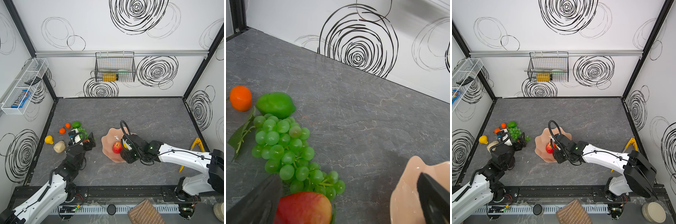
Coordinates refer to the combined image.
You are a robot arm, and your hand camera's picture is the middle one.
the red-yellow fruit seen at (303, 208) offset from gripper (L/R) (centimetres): 5.2 to the left
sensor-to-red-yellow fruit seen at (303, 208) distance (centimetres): 16.4
